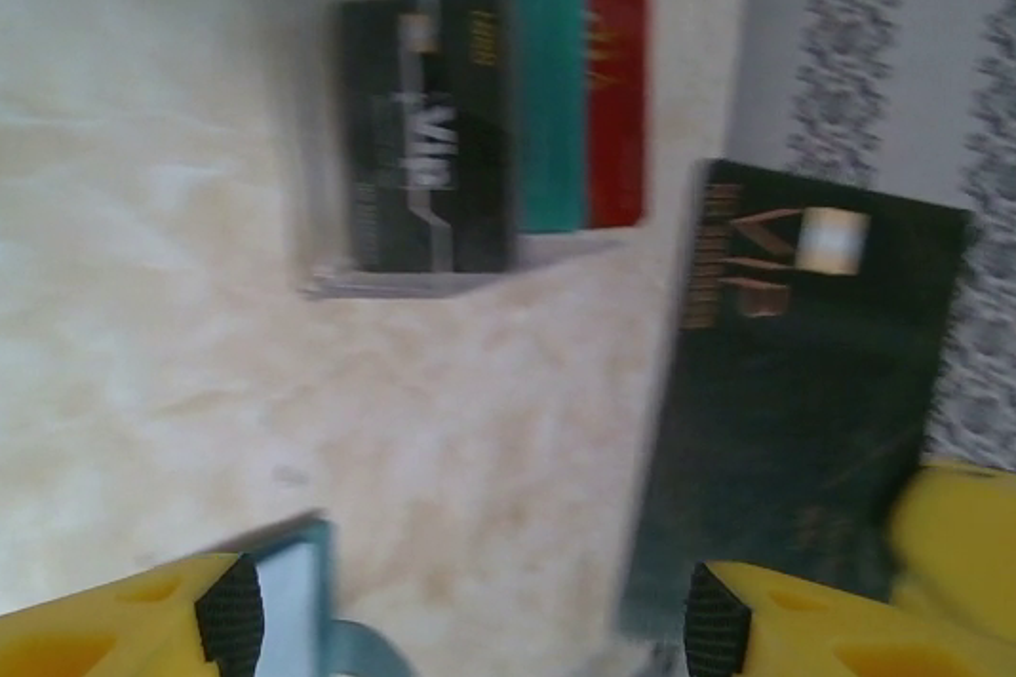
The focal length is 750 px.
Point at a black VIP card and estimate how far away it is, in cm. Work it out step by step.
Location: (425, 69)
Opposite edges: (421, 4), (432, 270)
Span in pixels = sqrt((432 - 421)^2 + (270 - 4)^2) = 266 px
Physical span: about 8.2 cm
Distance from the camera = focal length * physical span / span in pixels = 750 * 8.2 / 266 = 23.1 cm
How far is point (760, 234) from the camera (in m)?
0.129
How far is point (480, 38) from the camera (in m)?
0.224
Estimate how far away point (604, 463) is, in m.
0.484
